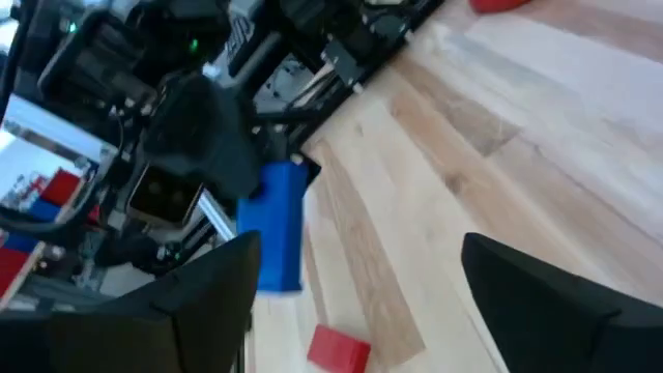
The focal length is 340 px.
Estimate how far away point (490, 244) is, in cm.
9.5
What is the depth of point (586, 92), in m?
0.27
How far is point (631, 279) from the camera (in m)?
0.20
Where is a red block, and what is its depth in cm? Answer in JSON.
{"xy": [339, 352], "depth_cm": 30.2}
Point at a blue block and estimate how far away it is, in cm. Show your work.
Pixel: (270, 213)
Edge pixels: (268, 291), (273, 162)
Size in pixels = √((273 − 268)² + (291 − 162)²) = 129 px
Real size ≈ 6.2 cm
Distance = focal length × real size ÷ size in pixels = 340 × 6.2 ÷ 129 = 16.3 cm
